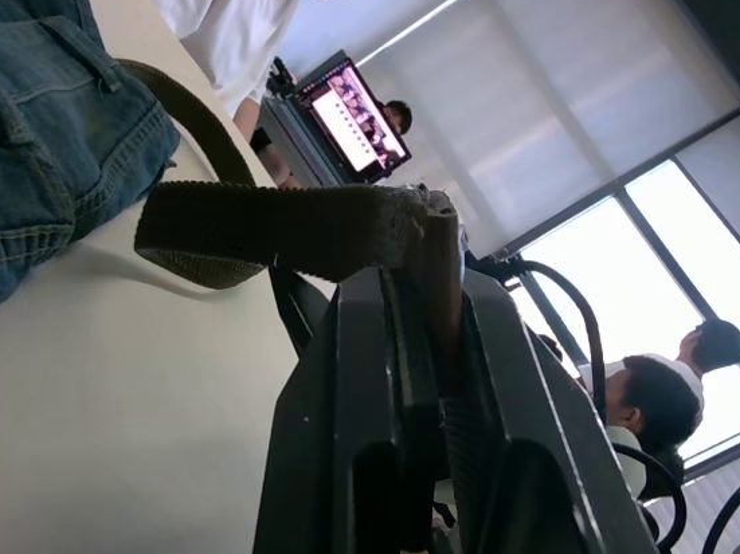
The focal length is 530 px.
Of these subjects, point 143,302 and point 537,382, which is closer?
point 537,382

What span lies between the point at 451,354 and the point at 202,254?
0.114 meters

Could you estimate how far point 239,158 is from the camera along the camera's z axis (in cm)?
48.3

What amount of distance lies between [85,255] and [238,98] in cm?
79.1

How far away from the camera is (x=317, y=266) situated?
0.126 metres

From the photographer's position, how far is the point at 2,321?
17.8cm

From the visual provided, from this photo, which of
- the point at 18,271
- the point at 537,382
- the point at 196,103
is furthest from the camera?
the point at 196,103

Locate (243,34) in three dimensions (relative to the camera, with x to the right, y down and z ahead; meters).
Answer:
(-0.218, -0.419, 0.909)

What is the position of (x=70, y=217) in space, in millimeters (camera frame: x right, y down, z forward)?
(-123, -24, 216)

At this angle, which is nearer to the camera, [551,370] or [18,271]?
[551,370]

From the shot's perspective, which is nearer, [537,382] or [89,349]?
[537,382]

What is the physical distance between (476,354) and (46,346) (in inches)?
6.98

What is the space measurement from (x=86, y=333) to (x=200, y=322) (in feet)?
0.264

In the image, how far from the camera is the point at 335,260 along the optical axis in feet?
0.401

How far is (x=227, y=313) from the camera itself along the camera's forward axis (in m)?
0.320

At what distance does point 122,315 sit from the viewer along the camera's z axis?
0.233 metres

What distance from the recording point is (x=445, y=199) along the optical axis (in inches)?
3.14

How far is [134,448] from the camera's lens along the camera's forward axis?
196 millimetres

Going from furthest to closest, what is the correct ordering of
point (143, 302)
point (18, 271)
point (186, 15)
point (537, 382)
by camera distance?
point (186, 15) → point (143, 302) → point (18, 271) → point (537, 382)

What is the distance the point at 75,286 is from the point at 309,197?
14.2 cm

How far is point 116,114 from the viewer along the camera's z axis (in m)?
0.313

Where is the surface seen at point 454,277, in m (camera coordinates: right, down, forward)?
(0.011, 0.000, 0.072)

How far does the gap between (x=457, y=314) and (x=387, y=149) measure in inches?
54.93
